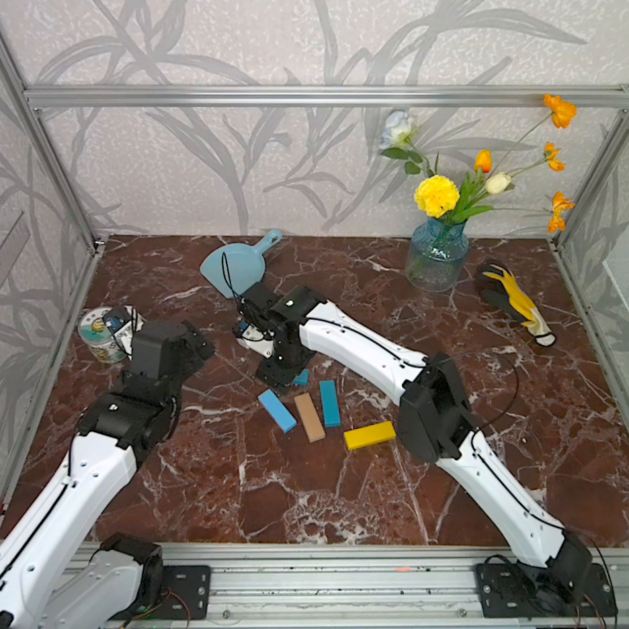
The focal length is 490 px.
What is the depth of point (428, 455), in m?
0.636
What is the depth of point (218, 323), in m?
1.082
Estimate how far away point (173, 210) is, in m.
1.212
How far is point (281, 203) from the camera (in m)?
1.196
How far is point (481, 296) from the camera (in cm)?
112.2
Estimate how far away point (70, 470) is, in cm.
49.8
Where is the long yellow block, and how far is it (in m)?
(356, 437), 0.911 m
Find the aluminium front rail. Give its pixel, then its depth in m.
(343, 586), 0.767 m
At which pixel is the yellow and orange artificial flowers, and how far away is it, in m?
(449, 187), 0.887 m
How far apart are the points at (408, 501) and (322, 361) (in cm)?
30.9
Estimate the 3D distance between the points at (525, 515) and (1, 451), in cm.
90.0
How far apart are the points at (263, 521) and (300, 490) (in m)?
0.079
